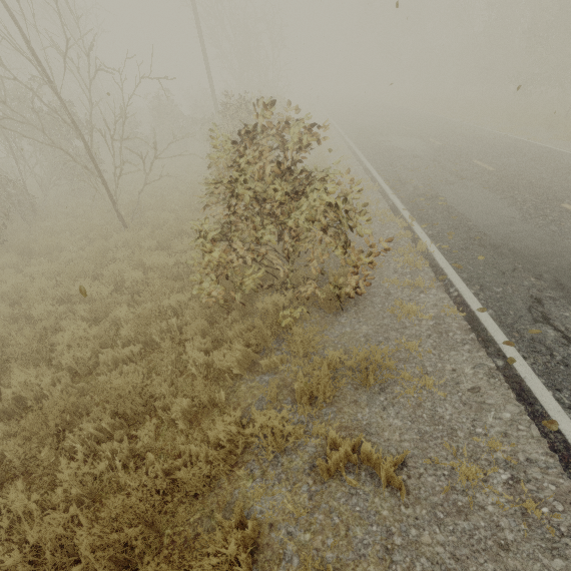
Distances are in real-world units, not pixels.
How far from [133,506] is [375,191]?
10719 millimetres

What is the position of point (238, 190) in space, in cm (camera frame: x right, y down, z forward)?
(-63, -128, 442)

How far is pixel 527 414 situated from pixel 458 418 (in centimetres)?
77

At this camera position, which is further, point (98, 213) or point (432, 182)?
point (98, 213)

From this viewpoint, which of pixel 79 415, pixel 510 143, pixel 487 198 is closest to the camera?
pixel 79 415

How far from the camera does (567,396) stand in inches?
146

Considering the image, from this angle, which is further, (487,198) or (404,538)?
(487,198)

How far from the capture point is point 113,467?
372cm

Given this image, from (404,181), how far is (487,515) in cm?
1030

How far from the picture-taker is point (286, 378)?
468cm

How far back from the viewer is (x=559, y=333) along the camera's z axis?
4.52 meters

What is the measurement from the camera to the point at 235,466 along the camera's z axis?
3729 mm

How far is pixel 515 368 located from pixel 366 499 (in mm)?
2655

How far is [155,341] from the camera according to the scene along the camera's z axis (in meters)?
5.80

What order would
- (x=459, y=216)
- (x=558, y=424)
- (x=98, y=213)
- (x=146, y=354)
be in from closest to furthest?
(x=558, y=424) → (x=146, y=354) → (x=459, y=216) → (x=98, y=213)

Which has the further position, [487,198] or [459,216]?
[487,198]

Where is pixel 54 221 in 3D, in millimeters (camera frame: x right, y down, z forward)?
(-8655, -2364, 12181)

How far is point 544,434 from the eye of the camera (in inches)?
137

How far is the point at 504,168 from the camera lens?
1092 centimetres

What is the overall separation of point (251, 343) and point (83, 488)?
2.75 metres

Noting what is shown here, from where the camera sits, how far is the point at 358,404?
416 cm
